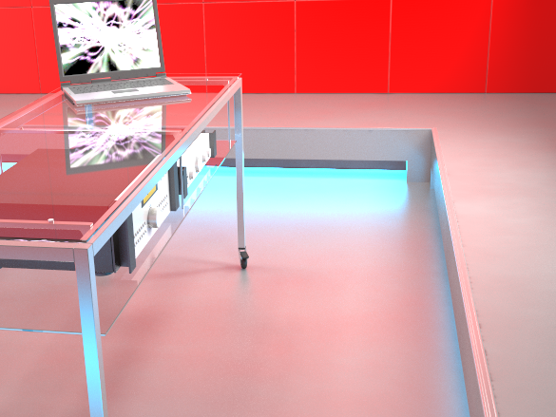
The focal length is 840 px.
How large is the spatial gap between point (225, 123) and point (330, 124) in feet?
1.64

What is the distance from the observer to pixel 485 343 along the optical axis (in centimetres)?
194

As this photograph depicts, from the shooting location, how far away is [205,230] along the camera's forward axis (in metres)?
3.37

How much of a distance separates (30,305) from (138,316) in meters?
1.04

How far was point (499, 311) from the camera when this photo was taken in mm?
2101

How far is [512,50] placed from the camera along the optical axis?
4.48 metres

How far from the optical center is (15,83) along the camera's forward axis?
4.86 metres

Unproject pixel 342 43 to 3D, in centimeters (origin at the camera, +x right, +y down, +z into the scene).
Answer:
(34, -88, 457)

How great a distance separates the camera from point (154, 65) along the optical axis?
2662 millimetres

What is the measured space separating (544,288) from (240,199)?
3.58 ft

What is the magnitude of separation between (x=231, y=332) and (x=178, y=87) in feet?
2.46

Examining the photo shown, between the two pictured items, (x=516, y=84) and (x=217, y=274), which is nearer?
(x=217, y=274)

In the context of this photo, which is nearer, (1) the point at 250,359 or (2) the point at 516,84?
(1) the point at 250,359

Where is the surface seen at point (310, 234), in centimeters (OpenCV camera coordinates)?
(12, 10, 332)

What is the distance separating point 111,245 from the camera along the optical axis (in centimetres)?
170

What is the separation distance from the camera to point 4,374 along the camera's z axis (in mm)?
2289

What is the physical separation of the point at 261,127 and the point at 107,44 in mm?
1424

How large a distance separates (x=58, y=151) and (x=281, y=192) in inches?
79.0

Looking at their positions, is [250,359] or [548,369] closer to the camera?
[548,369]

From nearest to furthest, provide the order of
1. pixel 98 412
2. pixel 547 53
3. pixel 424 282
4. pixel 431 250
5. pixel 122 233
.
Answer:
1. pixel 98 412
2. pixel 122 233
3. pixel 424 282
4. pixel 431 250
5. pixel 547 53

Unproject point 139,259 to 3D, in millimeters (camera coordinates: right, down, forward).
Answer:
(-303, 112, 1822)

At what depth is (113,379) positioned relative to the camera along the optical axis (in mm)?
2268

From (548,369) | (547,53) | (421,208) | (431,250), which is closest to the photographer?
(548,369)
